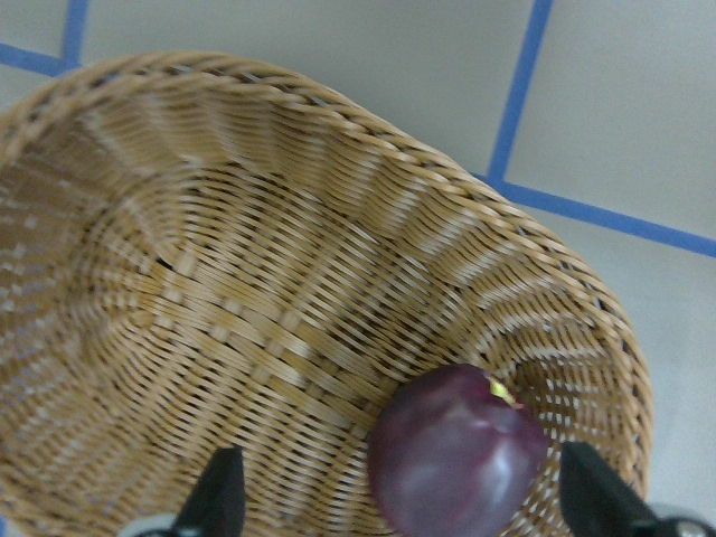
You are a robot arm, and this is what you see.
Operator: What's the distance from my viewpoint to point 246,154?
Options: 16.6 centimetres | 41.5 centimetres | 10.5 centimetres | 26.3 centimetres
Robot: 26.3 centimetres
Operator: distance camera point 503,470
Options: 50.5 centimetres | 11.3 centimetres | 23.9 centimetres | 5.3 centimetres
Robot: 23.9 centimetres
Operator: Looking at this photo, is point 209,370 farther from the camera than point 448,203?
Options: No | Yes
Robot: Yes
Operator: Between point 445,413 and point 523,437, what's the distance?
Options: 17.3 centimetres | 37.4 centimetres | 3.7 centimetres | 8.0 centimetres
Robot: 3.7 centimetres
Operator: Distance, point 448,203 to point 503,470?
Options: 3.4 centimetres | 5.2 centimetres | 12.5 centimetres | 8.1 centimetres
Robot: 12.5 centimetres
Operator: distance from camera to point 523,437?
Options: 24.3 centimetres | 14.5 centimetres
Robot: 24.3 centimetres
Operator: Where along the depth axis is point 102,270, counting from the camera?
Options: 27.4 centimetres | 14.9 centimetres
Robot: 27.4 centimetres
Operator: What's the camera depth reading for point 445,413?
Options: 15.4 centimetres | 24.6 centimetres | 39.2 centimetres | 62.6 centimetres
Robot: 24.6 centimetres
